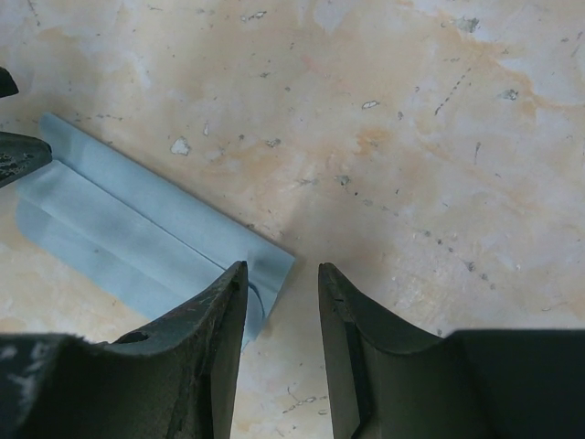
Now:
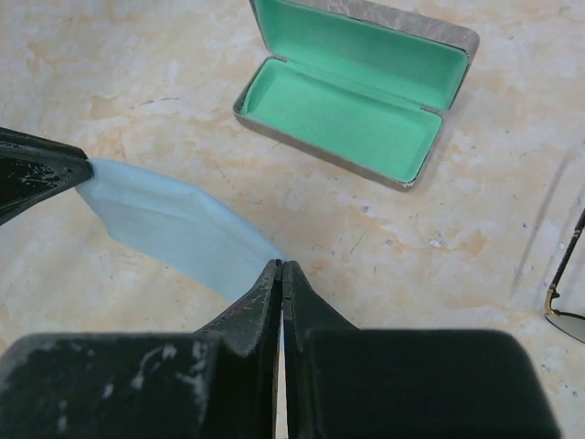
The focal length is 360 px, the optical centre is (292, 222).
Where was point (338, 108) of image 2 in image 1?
out of view
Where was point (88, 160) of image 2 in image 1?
moved
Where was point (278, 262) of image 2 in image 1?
on the gripper
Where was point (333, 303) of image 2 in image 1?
[395, 205]
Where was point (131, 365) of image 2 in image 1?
on the gripper
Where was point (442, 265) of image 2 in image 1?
out of view
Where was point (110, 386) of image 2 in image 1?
on the gripper
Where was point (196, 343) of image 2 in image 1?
on the gripper
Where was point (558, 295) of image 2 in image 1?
out of view
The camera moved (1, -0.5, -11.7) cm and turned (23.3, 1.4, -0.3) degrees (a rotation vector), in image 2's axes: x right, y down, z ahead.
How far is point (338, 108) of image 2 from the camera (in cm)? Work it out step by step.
Same point in image 1: out of view, so can't triangulate
Depth by eye ≈ 30.0 cm
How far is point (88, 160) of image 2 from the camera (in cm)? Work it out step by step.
Same point in image 1: it moved, so can't triangulate
Depth by eye ≈ 17.4 cm
